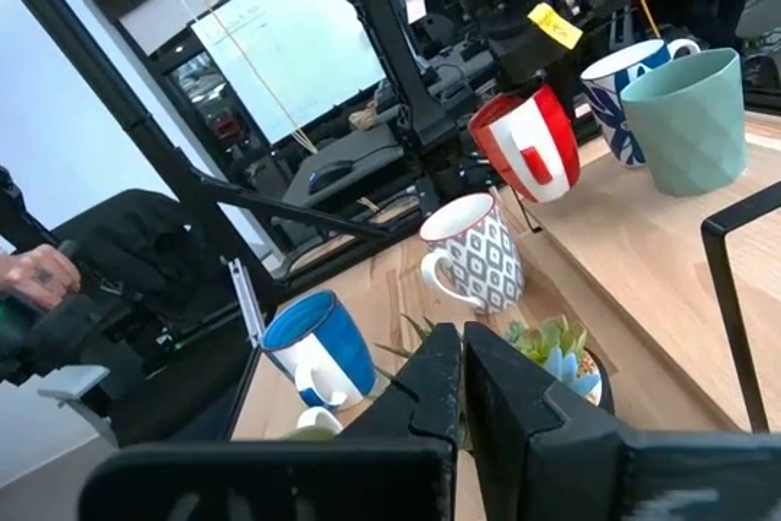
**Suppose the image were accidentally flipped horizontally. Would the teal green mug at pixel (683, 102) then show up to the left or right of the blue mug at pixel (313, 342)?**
left

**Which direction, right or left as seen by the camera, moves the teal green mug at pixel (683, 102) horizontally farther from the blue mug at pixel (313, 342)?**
right

